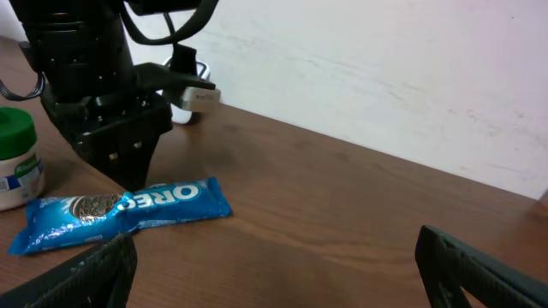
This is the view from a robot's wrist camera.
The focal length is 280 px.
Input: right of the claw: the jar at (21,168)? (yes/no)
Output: No.
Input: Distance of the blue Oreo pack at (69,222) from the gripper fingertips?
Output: About 24.4 centimeters.
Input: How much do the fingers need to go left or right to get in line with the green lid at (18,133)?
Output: Left by 22.7 centimeters.
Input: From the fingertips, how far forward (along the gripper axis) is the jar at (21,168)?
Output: About 15.4 centimeters.
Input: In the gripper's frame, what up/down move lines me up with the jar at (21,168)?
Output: Down by 4.8 centimeters.
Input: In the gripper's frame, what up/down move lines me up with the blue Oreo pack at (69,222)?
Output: Down by 9.1 centimeters.
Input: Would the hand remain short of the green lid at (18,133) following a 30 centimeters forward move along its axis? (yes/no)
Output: No.
